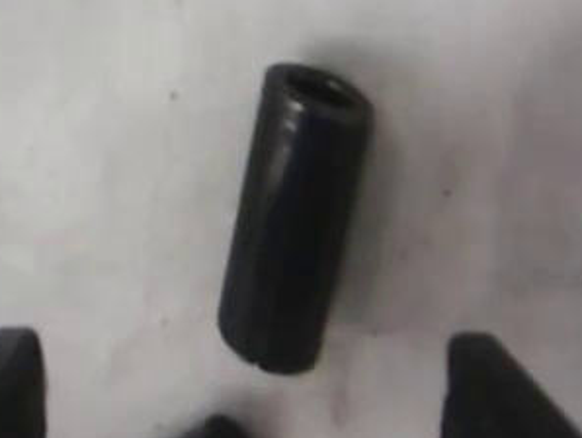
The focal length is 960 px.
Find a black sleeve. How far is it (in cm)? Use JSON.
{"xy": [295, 216], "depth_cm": 13.4}
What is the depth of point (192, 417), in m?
0.168
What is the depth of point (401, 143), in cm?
14.3
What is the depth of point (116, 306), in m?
0.167
